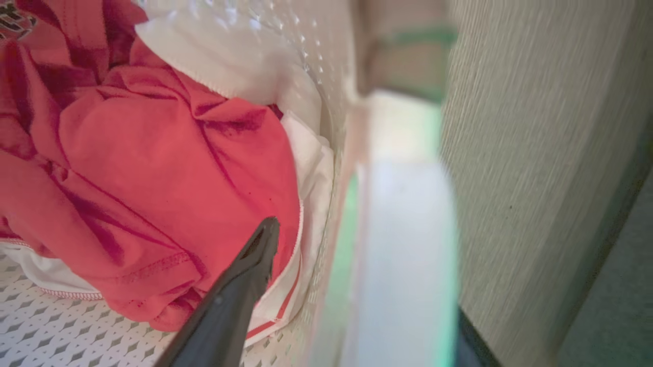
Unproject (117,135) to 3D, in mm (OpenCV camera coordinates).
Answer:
(-124, -28, 147)

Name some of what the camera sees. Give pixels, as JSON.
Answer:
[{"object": "blurred pale band", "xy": [408, 230]}]

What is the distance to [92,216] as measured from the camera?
143 millimetres

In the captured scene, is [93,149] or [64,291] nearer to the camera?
[93,149]

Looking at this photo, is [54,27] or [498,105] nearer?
[54,27]

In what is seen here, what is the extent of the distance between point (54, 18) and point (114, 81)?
40 millimetres

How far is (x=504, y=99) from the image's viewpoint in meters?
0.170

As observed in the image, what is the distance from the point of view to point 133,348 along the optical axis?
0.554 feet

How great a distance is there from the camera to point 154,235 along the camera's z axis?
156 millimetres

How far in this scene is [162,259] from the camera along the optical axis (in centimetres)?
15.4

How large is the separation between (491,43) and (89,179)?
0.873 ft

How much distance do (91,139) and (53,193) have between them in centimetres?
3.6

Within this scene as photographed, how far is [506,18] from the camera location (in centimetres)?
16.0

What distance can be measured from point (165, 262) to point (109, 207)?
0.047m

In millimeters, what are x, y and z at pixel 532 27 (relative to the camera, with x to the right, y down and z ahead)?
(134, -101, 158)

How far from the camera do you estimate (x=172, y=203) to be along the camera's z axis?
0.157 metres

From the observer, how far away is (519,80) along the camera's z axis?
6.53 inches

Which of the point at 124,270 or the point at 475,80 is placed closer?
the point at 124,270
